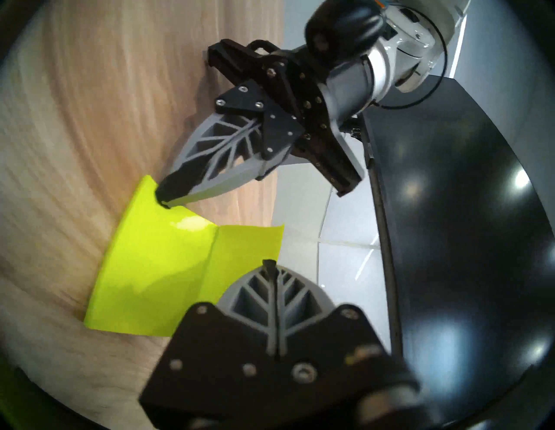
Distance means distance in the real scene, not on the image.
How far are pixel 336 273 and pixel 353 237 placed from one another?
57.2 centimetres

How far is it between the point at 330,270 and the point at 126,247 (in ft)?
9.32

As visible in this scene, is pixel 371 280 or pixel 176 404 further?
pixel 371 280

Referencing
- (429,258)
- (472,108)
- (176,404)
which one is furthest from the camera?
(472,108)

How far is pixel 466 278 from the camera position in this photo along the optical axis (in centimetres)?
22.5

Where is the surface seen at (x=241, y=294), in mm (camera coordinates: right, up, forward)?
(-13, -35, 85)

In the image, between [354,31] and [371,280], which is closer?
[354,31]

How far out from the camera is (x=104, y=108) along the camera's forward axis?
0.07 m

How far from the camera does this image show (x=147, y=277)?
0.348 ft

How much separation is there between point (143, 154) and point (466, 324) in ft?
1.13

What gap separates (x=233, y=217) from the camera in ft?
0.95

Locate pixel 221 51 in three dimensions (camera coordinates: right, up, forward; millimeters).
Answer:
(-39, 115, 140)

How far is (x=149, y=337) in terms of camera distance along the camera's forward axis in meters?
0.12

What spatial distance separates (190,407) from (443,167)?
448 millimetres

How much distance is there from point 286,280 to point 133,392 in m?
0.12

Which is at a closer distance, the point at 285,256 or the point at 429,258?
the point at 429,258

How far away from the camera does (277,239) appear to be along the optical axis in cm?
15.3

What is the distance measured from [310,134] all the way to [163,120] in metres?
0.09

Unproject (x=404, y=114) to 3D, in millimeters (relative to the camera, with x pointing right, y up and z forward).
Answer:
(290, 214, 435)

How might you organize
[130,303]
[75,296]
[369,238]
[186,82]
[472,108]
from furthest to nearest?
[369,238] > [472,108] > [186,82] > [130,303] > [75,296]

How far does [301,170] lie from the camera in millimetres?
2317

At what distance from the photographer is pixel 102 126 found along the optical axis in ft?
0.25

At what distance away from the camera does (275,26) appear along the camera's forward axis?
397mm
